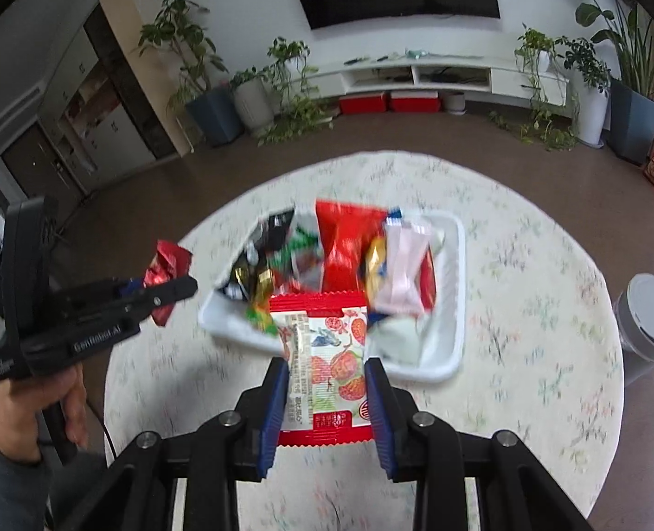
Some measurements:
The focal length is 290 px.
Operator: So how far away from us is the spot at pixel (387, 527) in this picture?
Robot: Roughly 15 cm.
Operator: depth of the spot at pixel (191, 104)
Robot: It's roughly 201 cm from the lens.
Operator: For my depth test, please say which of the spot at pixel (456, 279) and the spot at pixel (472, 81) is the farther object.
Robot: That would be the spot at pixel (472, 81).
Operator: Quick one: the spot at pixel (499, 277) nearer the lens than the spot at pixel (194, 259)? Answer yes or no.
Robot: Yes.
